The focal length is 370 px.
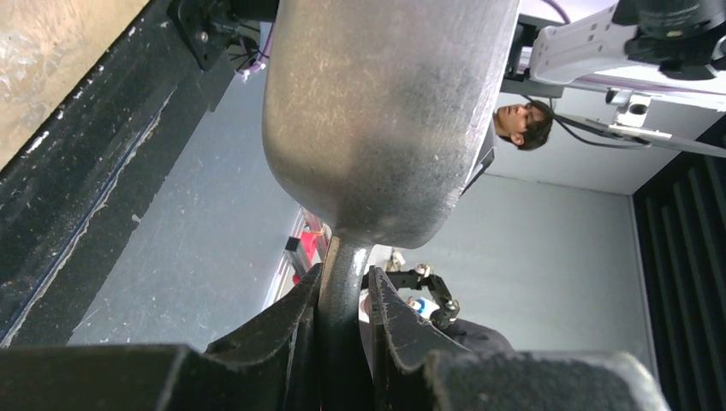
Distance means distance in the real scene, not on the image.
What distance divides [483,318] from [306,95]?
3.182 metres

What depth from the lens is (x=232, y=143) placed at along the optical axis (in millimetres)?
468

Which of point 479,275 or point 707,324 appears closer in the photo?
point 707,324

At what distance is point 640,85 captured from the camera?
2.200ft

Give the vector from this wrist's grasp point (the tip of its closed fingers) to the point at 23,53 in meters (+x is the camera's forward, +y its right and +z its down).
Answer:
(0.070, -0.199, -0.117)

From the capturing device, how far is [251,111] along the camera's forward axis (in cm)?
50.1

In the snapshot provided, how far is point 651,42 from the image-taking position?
0.285 metres

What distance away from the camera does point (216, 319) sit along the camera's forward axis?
50.9 centimetres

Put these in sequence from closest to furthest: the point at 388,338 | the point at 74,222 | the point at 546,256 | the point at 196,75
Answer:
the point at 388,338 → the point at 74,222 → the point at 196,75 → the point at 546,256

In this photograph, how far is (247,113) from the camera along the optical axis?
1.611 ft

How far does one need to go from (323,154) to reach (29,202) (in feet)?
0.826

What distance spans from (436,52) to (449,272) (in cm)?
322.2

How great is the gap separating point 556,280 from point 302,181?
136.28 inches

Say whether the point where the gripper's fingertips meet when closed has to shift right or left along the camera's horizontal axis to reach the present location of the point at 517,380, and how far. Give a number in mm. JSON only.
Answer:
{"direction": "right", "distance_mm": 21}

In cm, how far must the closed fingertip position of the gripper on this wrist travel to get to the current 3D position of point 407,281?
97.4

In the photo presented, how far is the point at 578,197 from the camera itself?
11.449 feet

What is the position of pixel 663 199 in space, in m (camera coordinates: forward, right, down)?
(3.078, 2.491, -0.083)

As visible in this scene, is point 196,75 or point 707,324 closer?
point 196,75

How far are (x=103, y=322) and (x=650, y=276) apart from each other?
12.164 ft

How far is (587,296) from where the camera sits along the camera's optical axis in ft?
9.902

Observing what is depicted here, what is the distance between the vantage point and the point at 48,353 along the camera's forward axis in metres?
0.032

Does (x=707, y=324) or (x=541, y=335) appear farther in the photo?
(x=541, y=335)

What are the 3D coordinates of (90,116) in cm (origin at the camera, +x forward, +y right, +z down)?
(26.6, -20.4, -6.7)

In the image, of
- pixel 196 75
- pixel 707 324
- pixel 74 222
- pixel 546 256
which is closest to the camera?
pixel 74 222

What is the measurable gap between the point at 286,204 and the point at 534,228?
3.131 metres

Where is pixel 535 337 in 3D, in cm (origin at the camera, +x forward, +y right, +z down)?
(289.1, 131.9, 102.0)

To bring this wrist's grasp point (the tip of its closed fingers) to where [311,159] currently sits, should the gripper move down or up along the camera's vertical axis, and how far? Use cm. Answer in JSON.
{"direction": "up", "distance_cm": 3.7}
